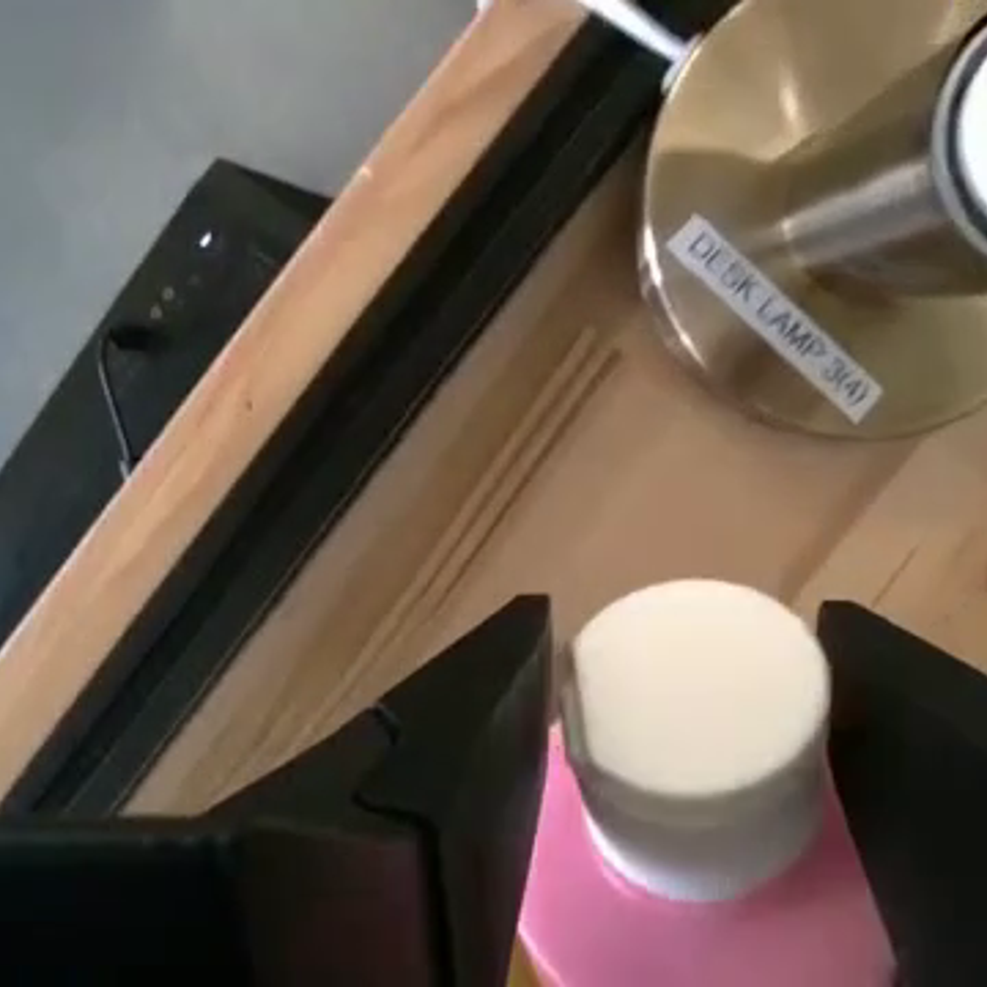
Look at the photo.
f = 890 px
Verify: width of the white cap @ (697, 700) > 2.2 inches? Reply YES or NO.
NO
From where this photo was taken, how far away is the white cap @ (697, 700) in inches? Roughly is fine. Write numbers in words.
Three inches
